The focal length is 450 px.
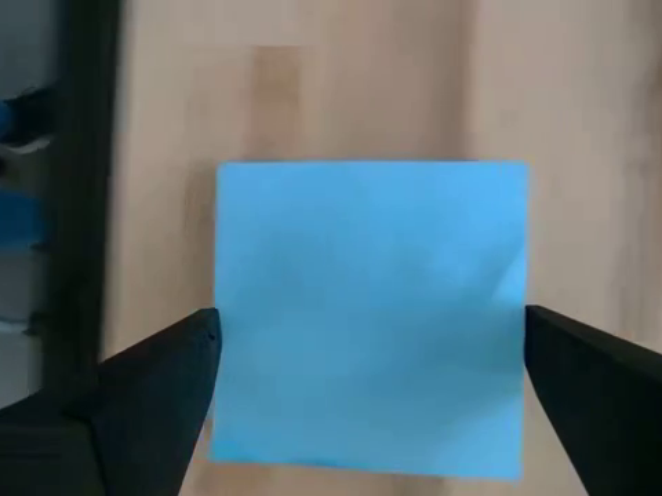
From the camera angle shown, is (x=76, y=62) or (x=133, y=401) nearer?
(x=133, y=401)

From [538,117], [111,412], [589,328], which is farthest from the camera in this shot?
[538,117]

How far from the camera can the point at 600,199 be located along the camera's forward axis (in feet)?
0.36

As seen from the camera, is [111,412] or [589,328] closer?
[111,412]

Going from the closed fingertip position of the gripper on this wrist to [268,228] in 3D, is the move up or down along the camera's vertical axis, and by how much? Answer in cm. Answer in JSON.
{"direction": "up", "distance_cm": 2.4}

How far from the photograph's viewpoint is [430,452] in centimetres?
10.3

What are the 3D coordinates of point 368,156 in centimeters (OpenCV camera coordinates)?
(1.0, -2.4, 11.6)

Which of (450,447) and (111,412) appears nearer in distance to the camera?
(111,412)

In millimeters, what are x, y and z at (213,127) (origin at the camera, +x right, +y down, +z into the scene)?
(-32, -33, 122)

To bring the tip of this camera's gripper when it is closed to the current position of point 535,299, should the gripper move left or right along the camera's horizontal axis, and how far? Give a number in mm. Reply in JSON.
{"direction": "right", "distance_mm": 40}

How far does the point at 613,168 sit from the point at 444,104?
0.145 ft

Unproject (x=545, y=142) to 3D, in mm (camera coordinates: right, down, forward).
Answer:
(54, -26, 111)

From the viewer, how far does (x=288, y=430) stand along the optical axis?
0.11 metres

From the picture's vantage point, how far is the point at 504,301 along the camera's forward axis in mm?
103

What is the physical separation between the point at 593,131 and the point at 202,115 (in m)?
0.10

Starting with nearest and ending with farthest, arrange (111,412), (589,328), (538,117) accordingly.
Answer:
(111,412) < (589,328) < (538,117)

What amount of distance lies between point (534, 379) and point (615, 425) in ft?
0.08

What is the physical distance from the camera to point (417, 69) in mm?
115

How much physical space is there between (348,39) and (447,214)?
5.4 cm

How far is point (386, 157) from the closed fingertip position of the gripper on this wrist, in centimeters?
4.3

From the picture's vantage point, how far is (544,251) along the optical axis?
11.1cm

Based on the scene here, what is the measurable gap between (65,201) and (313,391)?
87 mm

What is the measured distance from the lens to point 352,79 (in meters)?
0.12

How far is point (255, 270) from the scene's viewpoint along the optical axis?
109 millimetres

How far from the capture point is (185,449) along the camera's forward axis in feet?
0.28

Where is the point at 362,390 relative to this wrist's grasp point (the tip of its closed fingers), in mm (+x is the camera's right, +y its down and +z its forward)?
(-3, 15, -3)
